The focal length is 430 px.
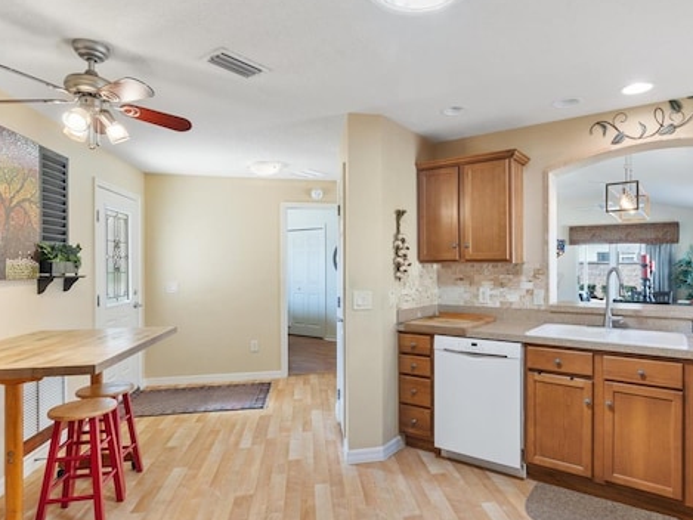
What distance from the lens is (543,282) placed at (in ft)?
9.81

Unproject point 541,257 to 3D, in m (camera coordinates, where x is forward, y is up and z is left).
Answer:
(3.00, 0.02, -1.43)

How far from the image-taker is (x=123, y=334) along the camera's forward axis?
274 cm

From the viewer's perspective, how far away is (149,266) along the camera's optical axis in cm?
492

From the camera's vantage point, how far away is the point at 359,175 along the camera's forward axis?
2947mm

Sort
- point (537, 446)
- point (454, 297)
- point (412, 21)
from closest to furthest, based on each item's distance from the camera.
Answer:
point (412, 21) < point (537, 446) < point (454, 297)

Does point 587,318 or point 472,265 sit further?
point 472,265

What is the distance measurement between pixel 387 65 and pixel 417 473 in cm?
242

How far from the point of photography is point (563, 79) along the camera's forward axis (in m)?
2.29

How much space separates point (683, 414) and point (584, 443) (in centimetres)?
53

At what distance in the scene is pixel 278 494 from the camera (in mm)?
2484

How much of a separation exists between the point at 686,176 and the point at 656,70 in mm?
3232

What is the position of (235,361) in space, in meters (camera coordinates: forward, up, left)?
(5.01, -1.16, 1.25)

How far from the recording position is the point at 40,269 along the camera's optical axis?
3.04 meters

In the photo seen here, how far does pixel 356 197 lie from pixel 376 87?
2.39 ft

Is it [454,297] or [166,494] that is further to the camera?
[454,297]

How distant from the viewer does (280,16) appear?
72.1 inches

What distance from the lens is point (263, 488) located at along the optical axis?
8.41ft

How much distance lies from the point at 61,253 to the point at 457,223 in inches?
111

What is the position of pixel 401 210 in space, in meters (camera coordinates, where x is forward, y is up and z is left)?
(3.14, 0.37, -0.41)

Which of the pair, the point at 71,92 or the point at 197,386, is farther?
the point at 197,386

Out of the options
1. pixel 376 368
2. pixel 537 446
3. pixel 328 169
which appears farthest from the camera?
pixel 328 169

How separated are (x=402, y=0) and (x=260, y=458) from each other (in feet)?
9.25
